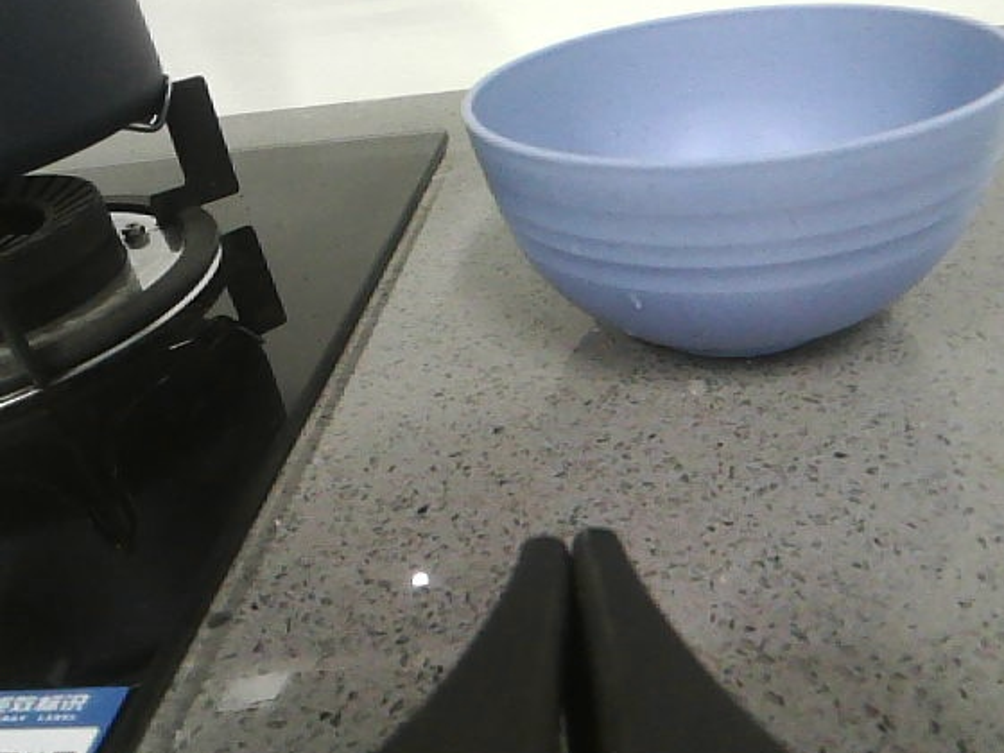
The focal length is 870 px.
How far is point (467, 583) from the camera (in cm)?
19.1
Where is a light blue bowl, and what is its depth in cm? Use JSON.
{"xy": [730, 181], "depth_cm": 18.3}
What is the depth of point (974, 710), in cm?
15.2
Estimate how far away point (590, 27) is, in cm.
55.2
